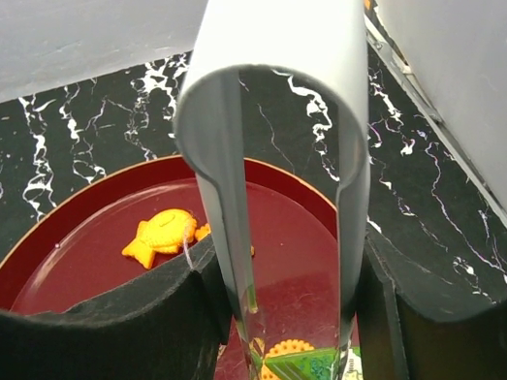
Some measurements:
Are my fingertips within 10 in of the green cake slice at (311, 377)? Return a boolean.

True

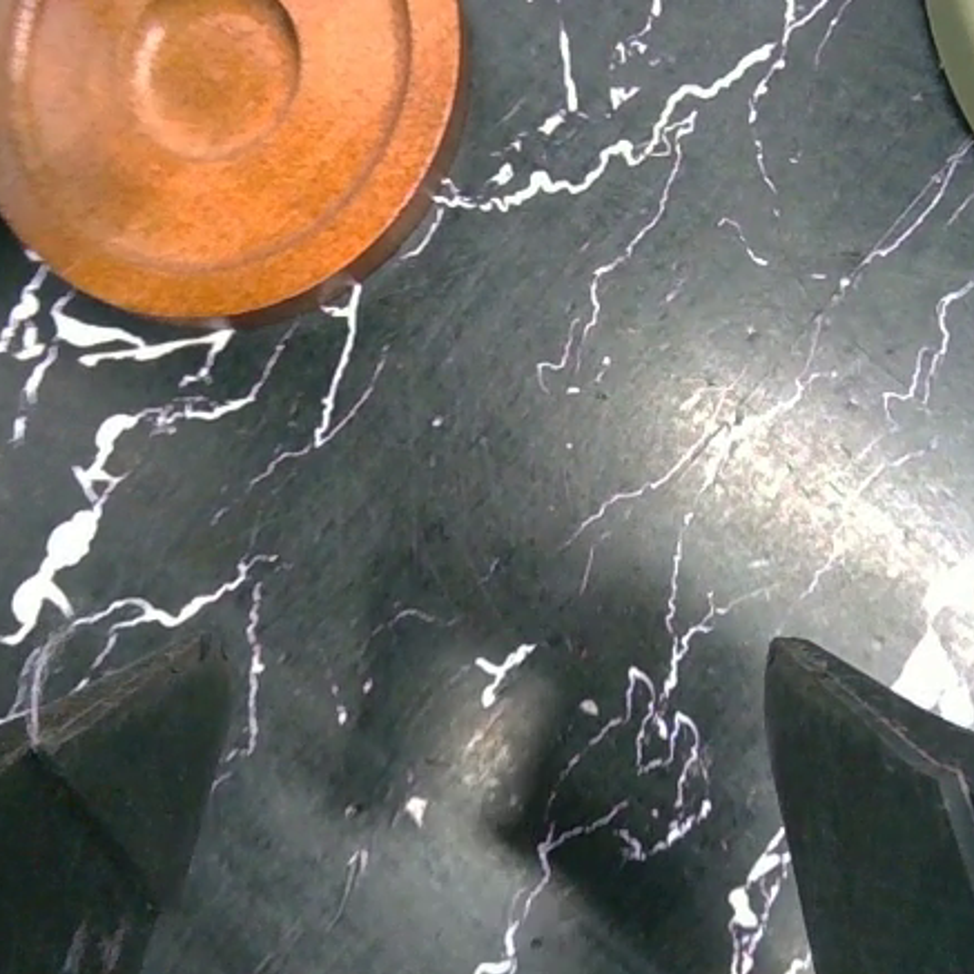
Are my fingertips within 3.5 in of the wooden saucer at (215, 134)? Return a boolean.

False

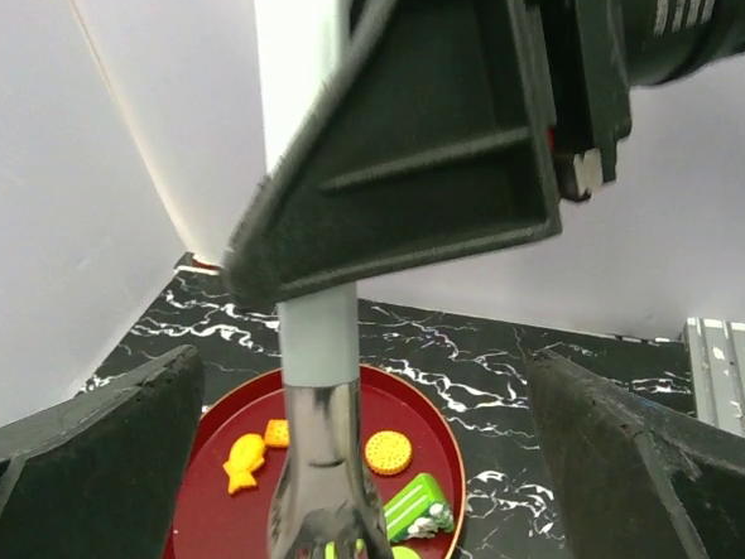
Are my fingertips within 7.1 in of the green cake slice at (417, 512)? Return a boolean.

False

